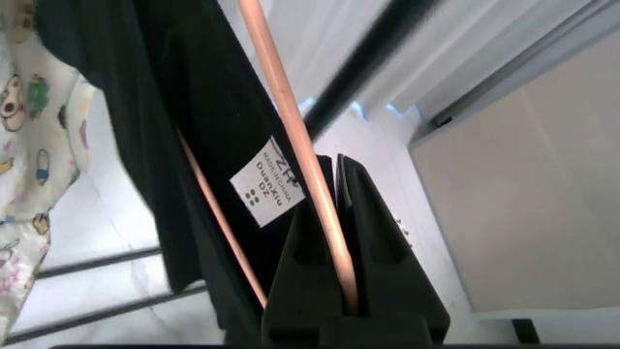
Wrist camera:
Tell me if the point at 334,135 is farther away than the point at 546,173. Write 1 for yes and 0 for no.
1
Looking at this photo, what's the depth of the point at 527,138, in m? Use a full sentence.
The distance from the camera to the point at 527,138 is 1.101 metres.
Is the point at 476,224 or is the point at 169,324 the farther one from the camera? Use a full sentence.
Of the point at 476,224 and the point at 169,324, the one sitting further away is the point at 476,224.
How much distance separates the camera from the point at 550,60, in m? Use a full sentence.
Looking through the camera, the point at 550,60 is about 1.058 metres away.
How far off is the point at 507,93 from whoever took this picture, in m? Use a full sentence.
The point at 507,93 has a depth from the camera of 1.153 metres.
